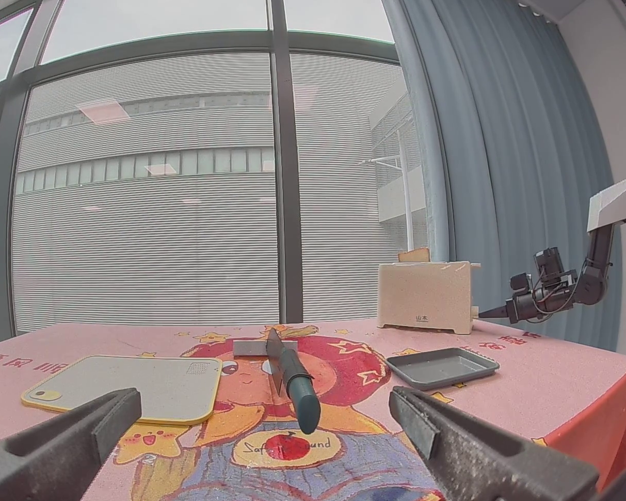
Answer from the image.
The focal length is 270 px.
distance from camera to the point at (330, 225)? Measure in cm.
Maybe 111.6cm.
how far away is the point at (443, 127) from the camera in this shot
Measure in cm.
Close to 100.4cm.
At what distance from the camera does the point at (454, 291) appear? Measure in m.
About 0.579m from the camera.
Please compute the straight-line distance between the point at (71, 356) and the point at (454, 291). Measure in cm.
Somewhere around 78.3cm.
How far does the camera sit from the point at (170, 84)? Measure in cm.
104.1cm or so.
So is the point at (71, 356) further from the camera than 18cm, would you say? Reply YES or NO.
YES
